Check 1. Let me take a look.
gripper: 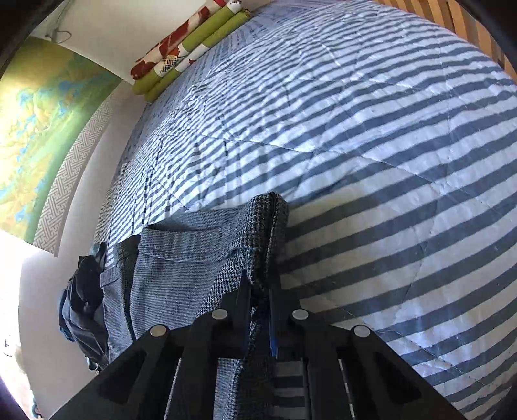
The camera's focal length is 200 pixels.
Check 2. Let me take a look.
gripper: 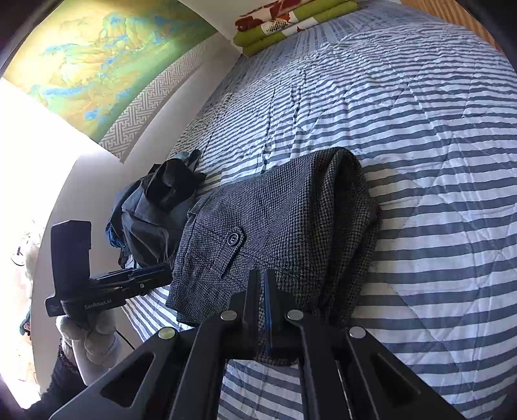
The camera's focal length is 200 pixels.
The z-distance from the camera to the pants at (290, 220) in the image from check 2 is 15.8 cm.
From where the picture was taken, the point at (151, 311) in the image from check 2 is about 37.4 cm away.
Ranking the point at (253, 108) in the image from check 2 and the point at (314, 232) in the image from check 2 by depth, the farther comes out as the point at (253, 108) in the image from check 2.
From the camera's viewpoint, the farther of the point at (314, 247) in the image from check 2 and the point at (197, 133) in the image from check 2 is the point at (197, 133) in the image from check 2.
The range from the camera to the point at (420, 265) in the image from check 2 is 12.2 cm.
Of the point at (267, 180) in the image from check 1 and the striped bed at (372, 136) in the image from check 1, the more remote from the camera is the point at (267, 180) in the image from check 1.
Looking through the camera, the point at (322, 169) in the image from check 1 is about 13.7 cm away.
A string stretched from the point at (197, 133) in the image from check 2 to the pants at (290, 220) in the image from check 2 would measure 71.0 cm.
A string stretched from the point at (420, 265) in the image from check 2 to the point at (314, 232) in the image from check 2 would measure 9.8 cm.
